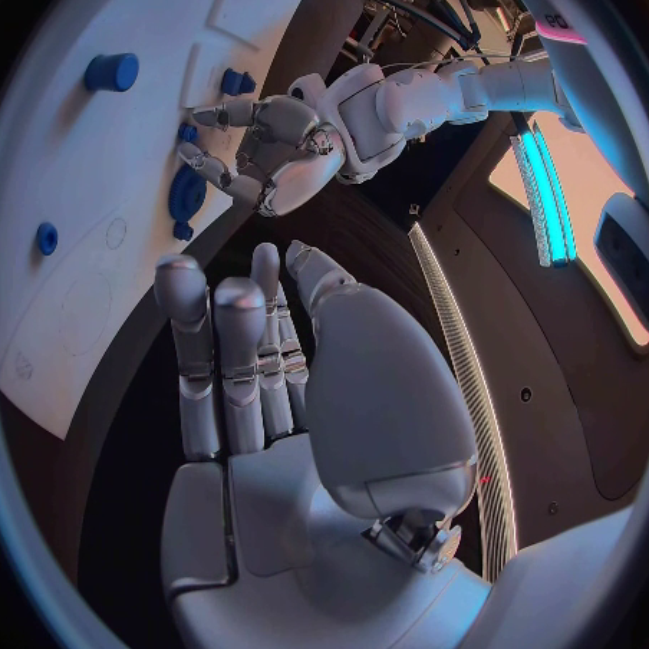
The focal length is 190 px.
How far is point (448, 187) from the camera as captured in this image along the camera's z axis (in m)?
2.195

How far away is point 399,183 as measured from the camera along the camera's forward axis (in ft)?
7.881

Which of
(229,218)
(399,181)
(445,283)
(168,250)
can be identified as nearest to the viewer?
(168,250)

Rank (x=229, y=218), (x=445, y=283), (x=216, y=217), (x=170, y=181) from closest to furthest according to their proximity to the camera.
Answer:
(x=170, y=181), (x=216, y=217), (x=229, y=218), (x=445, y=283)

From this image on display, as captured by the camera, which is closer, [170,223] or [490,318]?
[170,223]

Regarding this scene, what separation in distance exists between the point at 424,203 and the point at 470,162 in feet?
2.910

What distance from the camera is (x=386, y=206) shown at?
259.2 cm

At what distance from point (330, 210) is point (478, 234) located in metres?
1.619

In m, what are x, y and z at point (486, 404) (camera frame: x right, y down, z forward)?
(1.242, 0.502, 1.128)

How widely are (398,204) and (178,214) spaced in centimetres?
304.1

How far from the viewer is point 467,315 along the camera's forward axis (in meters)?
1.536

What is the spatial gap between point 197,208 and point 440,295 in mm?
2283

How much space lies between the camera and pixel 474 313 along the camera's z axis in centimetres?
146.9

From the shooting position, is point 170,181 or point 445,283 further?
point 445,283

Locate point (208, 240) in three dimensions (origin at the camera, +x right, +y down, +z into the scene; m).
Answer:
(-0.238, -0.137, 0.340)

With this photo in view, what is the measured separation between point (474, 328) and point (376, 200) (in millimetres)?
1961

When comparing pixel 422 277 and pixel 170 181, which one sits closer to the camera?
pixel 170 181

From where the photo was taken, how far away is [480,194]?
164.7cm

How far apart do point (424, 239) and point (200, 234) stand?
2858mm

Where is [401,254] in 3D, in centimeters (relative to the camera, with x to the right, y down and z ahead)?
(88.1, -63.7, 204.7)

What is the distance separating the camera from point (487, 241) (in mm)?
1476

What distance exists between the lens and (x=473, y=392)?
49.35 inches

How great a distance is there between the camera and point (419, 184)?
2.381 m
